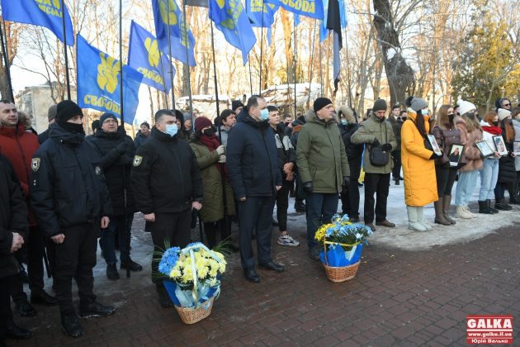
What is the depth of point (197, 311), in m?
3.490
